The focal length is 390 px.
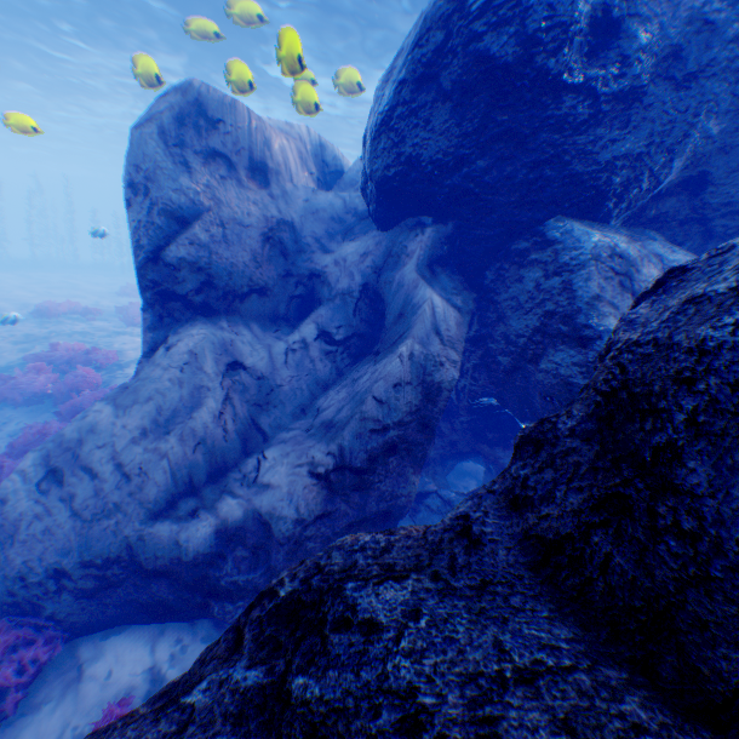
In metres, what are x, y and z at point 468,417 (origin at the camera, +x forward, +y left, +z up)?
(7.32, -1.86, -0.90)

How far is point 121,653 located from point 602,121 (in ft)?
29.3

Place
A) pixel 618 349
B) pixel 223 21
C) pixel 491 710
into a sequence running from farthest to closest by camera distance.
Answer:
pixel 223 21, pixel 618 349, pixel 491 710

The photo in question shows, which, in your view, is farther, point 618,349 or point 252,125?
point 252,125

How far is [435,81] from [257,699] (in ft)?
20.5

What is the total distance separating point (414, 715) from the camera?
1.24 meters

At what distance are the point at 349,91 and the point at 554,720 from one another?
10124 mm

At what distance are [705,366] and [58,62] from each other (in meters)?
32.4

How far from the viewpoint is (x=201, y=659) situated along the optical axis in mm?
1920

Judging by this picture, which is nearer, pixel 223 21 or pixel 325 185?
pixel 325 185

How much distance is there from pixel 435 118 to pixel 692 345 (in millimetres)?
4999

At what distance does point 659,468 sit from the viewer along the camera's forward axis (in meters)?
1.35

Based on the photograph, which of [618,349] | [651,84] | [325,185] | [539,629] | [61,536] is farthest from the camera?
[325,185]

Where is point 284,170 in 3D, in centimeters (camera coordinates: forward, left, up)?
(738, 163, 379)

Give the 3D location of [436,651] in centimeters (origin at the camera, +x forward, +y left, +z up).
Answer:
(138, -24, -100)

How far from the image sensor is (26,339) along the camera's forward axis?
46.2ft

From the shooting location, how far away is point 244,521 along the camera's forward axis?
16.6 feet

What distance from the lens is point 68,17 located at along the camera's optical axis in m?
16.9

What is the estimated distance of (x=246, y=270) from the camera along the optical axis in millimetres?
6525

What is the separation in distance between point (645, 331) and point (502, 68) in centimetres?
443

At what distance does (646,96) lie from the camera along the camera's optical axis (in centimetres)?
465

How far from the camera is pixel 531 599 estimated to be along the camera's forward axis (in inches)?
57.4

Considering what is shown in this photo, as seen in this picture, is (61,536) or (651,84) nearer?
(651,84)
